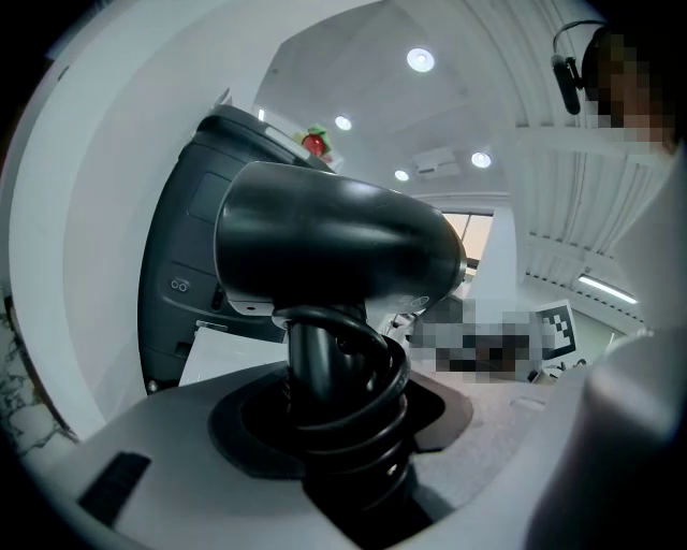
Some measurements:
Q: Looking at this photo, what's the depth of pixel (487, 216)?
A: 412.6 cm.
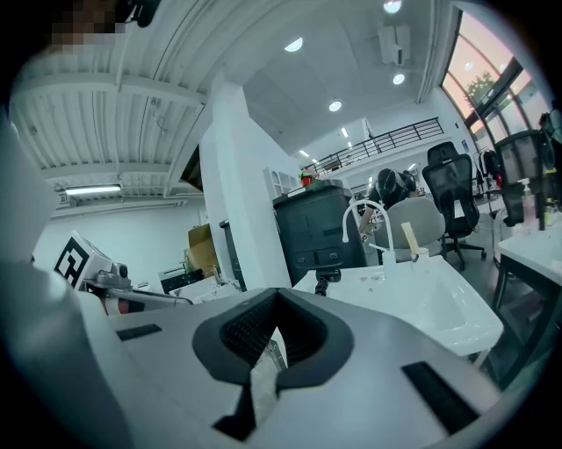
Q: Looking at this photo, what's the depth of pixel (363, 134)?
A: 465.3 cm.
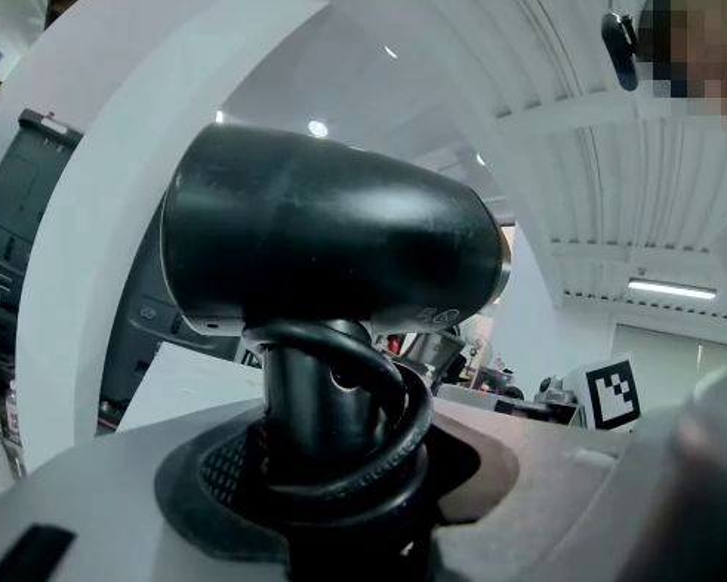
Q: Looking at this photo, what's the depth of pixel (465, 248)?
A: 9.0 cm.
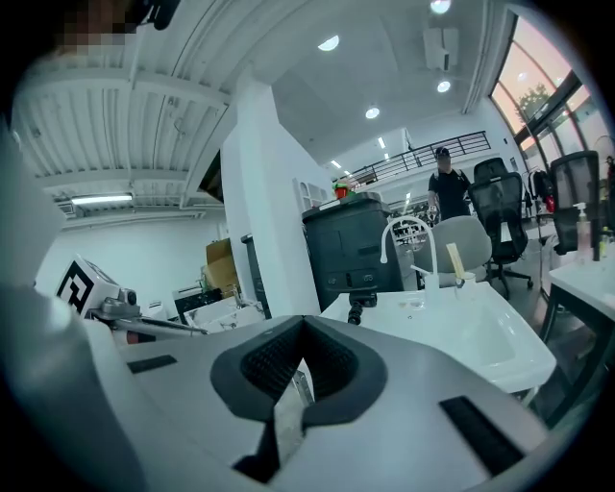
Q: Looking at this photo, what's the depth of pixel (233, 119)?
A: 126.7 cm.
